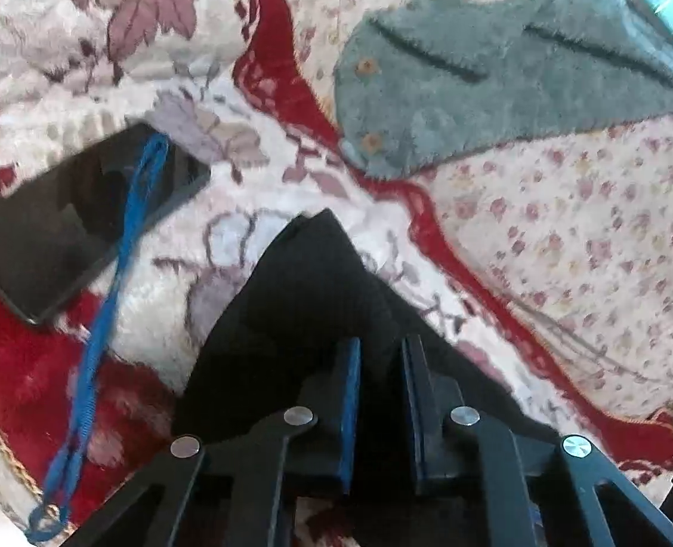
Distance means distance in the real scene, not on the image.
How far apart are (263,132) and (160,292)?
0.779 ft

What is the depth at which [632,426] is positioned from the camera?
1.726ft

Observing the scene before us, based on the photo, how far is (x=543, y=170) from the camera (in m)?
0.496

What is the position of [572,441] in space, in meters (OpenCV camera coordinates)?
(0.050, 0.037, 0.061)

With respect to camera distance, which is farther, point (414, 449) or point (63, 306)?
point (63, 306)

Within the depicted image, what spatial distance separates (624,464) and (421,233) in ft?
2.014

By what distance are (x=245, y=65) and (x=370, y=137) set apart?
19.8cm

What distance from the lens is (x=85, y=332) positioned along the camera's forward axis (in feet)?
0.459

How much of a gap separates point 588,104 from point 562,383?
1.519ft

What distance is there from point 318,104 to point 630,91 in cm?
53.5

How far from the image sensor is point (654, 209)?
480 mm

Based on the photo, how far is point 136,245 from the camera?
0.593 ft

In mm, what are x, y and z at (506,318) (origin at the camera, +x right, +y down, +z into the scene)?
(238, 66, 475)

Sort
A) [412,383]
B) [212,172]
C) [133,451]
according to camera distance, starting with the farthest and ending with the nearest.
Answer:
[212,172] → [133,451] → [412,383]

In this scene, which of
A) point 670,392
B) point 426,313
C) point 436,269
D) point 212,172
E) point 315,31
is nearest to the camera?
point 212,172

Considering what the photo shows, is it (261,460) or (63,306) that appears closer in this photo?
(261,460)

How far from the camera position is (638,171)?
469 millimetres

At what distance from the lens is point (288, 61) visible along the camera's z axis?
466 millimetres

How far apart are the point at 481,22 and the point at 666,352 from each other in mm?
750

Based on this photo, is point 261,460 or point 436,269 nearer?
point 261,460

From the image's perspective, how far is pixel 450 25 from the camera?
0.437m

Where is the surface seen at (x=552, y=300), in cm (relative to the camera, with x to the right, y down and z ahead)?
(34.4, 4.6, 51.4)

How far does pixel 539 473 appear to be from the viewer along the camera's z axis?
60 millimetres
